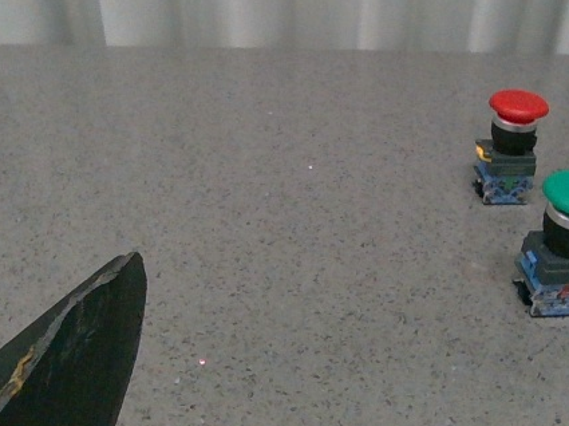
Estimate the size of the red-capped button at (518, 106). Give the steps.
Physical size ≈ 3.8 cm
Edge pixels: (489, 102), (548, 111)
Apparent size = sqrt((548 - 489)^2 + (111 - 102)^2) = 60 px
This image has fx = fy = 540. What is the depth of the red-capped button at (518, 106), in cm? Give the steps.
Depth = focal length * physical size / apparent size = 540 * 3.8 / 60 = 34.2 cm
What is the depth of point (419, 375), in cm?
26.0
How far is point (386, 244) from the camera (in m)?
0.346
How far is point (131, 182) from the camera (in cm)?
40.4
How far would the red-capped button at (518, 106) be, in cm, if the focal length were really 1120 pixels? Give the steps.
Depth = focal length * physical size / apparent size = 1120 * 3.8 / 60 = 70.9 cm
